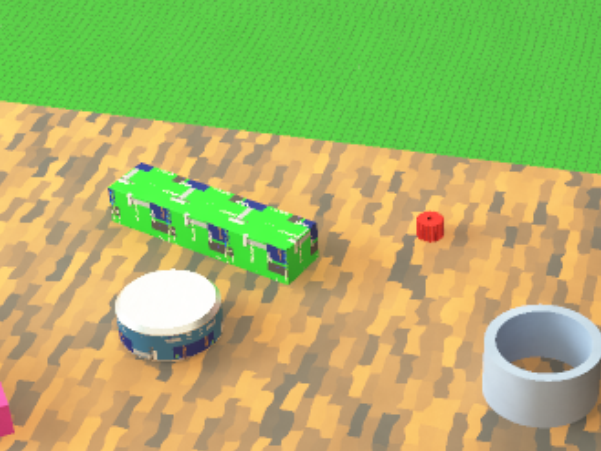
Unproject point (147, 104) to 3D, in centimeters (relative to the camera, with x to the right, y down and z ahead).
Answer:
(-29.8, -23.5, 295.9)

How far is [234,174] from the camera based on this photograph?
1.420m

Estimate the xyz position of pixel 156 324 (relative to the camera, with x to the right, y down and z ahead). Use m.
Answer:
(-0.114, 0.079, 1.183)

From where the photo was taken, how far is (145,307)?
1.201 m

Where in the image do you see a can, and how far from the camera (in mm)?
(168, 314), 1192 mm

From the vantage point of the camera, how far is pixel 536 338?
3.843 feet

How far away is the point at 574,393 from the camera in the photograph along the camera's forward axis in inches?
43.25

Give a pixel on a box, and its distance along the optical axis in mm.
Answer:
(214, 223), 1287 mm

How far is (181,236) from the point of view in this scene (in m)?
1.319

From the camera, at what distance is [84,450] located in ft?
3.674

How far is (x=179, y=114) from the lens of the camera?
2.927 m

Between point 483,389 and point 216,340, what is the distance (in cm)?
22.3

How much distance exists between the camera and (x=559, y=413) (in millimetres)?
1106
